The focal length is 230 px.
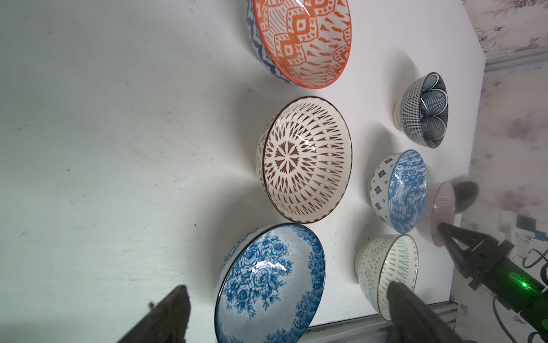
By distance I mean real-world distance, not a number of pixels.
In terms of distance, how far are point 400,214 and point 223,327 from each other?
308mm

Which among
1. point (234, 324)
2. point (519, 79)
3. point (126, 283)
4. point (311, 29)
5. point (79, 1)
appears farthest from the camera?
point (519, 79)

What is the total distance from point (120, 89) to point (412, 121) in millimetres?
367

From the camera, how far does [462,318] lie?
0.673m

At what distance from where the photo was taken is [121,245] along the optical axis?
194mm

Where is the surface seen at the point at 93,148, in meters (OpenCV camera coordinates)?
(-0.130, -0.016, 0.179)

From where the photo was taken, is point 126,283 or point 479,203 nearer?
point 126,283

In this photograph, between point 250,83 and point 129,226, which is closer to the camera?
point 129,226

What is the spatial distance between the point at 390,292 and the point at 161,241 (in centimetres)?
18.5

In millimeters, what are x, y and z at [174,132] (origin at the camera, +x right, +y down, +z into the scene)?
(-85, -32, 206)

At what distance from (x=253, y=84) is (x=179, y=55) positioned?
72 mm

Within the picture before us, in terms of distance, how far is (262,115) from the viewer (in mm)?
251

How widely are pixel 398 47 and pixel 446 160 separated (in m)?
0.318

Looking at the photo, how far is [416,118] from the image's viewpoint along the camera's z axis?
13.05 inches

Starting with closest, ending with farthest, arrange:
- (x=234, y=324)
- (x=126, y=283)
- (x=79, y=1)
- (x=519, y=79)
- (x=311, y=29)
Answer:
(x=79, y=1)
(x=126, y=283)
(x=234, y=324)
(x=311, y=29)
(x=519, y=79)

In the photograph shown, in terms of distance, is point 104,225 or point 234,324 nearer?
point 104,225

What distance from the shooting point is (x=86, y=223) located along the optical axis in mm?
181

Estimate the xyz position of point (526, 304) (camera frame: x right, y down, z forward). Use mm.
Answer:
(368, 181, 313)

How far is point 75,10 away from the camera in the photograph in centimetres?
16.6

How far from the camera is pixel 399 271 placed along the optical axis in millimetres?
376

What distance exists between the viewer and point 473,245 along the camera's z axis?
1.250ft

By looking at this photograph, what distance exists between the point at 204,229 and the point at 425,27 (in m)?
0.538

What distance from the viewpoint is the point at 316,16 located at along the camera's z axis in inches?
9.69
